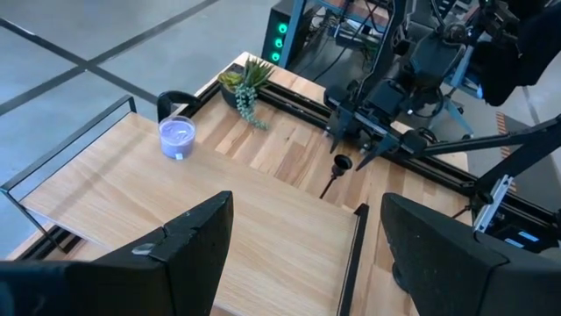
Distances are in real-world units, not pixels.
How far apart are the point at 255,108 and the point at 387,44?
36.0cm

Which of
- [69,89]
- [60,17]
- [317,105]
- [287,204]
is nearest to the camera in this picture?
[287,204]

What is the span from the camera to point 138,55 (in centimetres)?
214.2

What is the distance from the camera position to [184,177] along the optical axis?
1.355 ft

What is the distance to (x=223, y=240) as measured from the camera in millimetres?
95

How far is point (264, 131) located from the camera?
720 mm

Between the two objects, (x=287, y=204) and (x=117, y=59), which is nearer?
(x=287, y=204)

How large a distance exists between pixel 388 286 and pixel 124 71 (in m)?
2.147

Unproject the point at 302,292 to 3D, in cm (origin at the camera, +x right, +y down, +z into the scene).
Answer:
(2.6, 16.3, 34.9)

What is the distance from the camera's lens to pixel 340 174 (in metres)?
0.488

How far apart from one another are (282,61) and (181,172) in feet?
5.345

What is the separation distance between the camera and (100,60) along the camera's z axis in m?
2.013

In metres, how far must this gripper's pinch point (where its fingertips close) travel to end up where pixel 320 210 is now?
0.332

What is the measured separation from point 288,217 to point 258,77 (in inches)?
15.91

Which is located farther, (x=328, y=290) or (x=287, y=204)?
(x=287, y=204)

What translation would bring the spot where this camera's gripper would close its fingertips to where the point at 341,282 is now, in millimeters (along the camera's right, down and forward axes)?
(67, 140, 260)

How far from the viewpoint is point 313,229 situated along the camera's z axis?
0.409 metres

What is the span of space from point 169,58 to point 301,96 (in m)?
1.783

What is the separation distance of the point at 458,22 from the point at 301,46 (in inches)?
81.30

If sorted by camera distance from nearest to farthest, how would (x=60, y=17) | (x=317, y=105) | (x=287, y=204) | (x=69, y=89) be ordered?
(x=287, y=204)
(x=317, y=105)
(x=69, y=89)
(x=60, y=17)

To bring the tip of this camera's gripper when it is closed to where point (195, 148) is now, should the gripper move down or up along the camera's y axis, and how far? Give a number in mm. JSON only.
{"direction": "up", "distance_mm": 37}

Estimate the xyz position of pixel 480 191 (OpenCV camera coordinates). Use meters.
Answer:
(0.499, 0.079, 0.707)

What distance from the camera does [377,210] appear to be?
2.125 ft

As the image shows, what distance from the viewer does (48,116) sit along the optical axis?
161.3cm

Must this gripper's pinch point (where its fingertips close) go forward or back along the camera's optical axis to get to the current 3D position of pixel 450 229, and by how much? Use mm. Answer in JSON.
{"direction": "back", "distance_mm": 36}

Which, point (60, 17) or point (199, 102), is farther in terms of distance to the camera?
point (60, 17)

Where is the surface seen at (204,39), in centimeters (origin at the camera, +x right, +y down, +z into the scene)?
(-68.1, -106.6, 248.7)
